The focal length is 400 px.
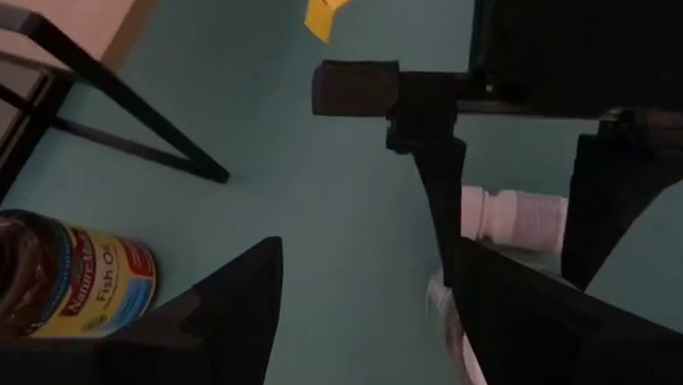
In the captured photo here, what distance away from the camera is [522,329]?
0.073 meters

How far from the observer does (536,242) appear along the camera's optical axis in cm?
25.5

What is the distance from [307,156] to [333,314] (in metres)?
0.120

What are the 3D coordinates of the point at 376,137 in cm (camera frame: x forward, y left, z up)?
(30.8, -2.7, 4.3)

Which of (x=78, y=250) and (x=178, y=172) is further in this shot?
(x=178, y=172)

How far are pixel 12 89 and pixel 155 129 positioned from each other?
0.242 m

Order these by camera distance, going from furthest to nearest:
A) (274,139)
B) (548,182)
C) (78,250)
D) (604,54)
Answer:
(274,139), (548,182), (78,250), (604,54)

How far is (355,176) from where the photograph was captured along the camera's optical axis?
30.1 centimetres

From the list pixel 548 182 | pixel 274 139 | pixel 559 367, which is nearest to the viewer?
pixel 559 367

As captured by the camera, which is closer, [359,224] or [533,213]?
[533,213]

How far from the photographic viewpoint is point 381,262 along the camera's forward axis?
280 millimetres

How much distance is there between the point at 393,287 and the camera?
0.273 meters

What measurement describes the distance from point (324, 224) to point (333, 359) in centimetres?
9.2

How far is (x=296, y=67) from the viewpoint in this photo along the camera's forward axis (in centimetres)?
34.0

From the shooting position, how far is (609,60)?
103 mm

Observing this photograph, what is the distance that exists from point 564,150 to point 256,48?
26.3 centimetres

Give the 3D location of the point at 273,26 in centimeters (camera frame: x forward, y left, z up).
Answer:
(35.6, 6.2, 15.0)

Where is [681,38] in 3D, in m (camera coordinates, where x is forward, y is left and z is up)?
(0.095, -0.081, 0.036)

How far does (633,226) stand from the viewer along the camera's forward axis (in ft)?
0.857

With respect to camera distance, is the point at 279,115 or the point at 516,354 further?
the point at 279,115

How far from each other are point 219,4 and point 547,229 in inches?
13.49

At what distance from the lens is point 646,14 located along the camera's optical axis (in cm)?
9.7

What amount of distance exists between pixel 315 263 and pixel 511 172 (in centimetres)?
15.3
